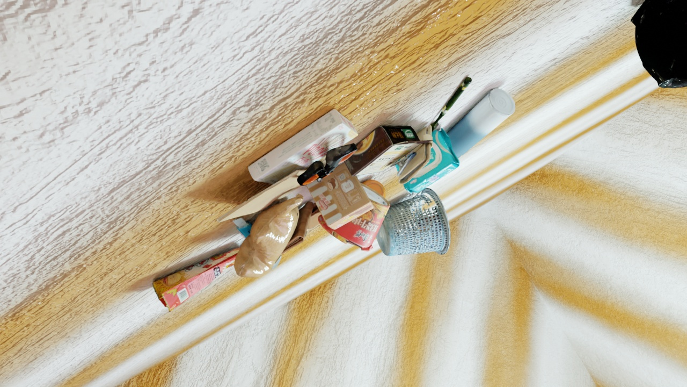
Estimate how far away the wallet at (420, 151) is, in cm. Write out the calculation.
Opposite edges: (430, 124), (402, 184)
True size ≈ 12.8 cm
Size in pixels = √((430 - 402)² + (184 - 124)²) = 66 px
Focal length ≈ 490 px
Distance = focal length × true size / size in pixels = 490 × 12.8 / 66 = 95.0 cm
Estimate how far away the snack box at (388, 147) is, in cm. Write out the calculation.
Opposite edges: (348, 170), (413, 128)
True size ≈ 14.1 cm
Size in pixels = √((413 - 348)² + (170 - 128)²) = 77 px
Distance = focal length × true size / size in pixels = 490 × 14.1 / 77 = 89.7 cm
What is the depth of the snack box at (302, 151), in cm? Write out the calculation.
Opposite edges: (258, 181), (349, 120)
True size ≈ 16.5 cm
Size in pixels = √((349 - 258)² + (181 - 120)²) = 110 px
Distance = focal length × true size / size in pixels = 490 × 16.5 / 110 = 73.5 cm
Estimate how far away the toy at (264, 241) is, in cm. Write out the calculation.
Opposite edges: (296, 196), (251, 277)
True size ≈ 18.1 cm
Size in pixels = √((296 - 251)² + (277 - 196)²) = 93 px
Distance = focal length × true size / size in pixels = 490 × 18.1 / 93 = 95.4 cm
